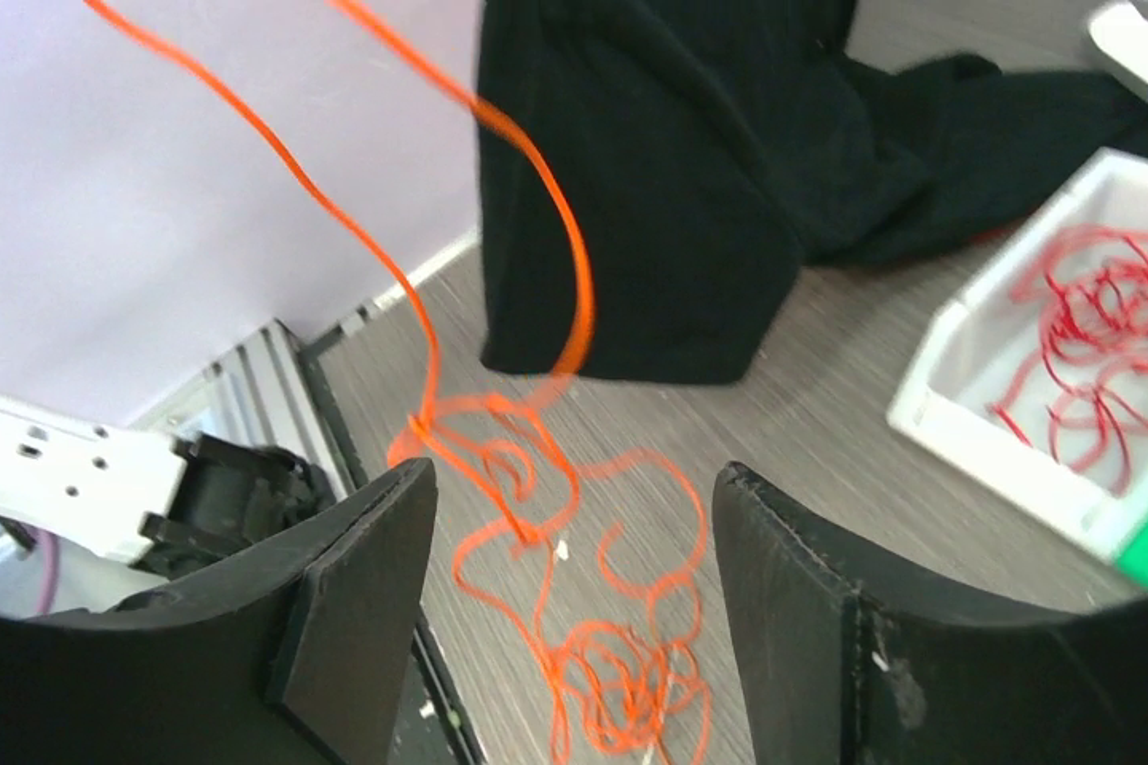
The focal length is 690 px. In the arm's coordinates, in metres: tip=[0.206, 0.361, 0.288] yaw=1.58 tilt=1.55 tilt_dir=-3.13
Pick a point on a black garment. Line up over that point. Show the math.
Black garment: at (753, 158)
Where the gripper would land: (756, 738)
Gap right in the picture ≈ 0.061 m
Gap up in the picture ≈ 0.203 m
Picture right, in the arm's axes = (cos(yaw), sin(yaw)) = (cos(1.58), sin(1.58)) = (-0.009, 1.000)
Picture up, in the arm's axes = (-sin(yaw), cos(yaw)) = (-1.000, -0.009)
Move = gap right × picture right + gap up × picture up = 0.061 × (-0.009, 1.000) + 0.203 × (-1.000, -0.009) = (-0.204, 0.059) m
Goal = tip + move = (0.206, 0.361) + (-0.204, 0.059) = (0.002, 0.420) m
Length of the move = √((-0.204)² + 0.059²) = 0.212 m
Already lined up (within 0.02 m)? 0.212 ≥ 0.02, so no
